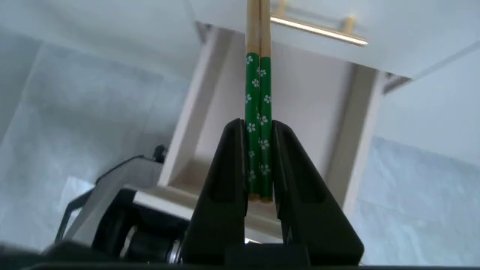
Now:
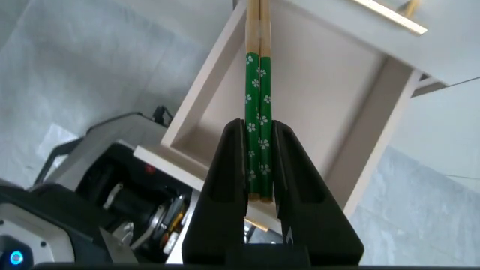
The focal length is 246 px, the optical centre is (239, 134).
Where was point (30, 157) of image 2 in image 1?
[49, 215]
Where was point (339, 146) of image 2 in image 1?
[330, 152]
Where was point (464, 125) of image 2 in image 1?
[444, 110]
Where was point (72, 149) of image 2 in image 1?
[85, 201]
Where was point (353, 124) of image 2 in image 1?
[339, 128]
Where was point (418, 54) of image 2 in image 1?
[373, 58]
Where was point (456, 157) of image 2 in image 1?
[453, 138]
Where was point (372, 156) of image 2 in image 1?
[357, 158]
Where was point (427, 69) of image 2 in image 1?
[387, 68]
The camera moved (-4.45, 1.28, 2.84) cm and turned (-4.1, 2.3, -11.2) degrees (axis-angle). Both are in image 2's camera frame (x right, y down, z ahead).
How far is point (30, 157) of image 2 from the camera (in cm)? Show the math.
Match in image 1: (49, 215)
Lens distortion: small
With the camera's turn undone = (49, 215) rotated by (4.1, -2.3, 11.2) degrees = (25, 159)
Parallax in x = 25 − 30 = -5 px, too small to triangulate
Depth ≈ 97.7 cm
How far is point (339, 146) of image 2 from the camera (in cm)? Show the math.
Match in image 1: (330, 152)
Lens distortion: small
With the camera's turn undone = (330, 152) rotated by (4.1, -2.3, 11.2) degrees = (315, 150)
Parallax in x = 315 − 339 = -24 px
Pixels from centre = 315 − 239 = 76 px
Depth = (focal length × move right − pixels from centre × move ahead) ÷ parallax = (246 × (-4.45) − 76 × 2.84) ÷ (-24) = (-1094.7 − 215.84) ÷ (-24) = -1310.54 ÷ (-24) = 54.6 cm
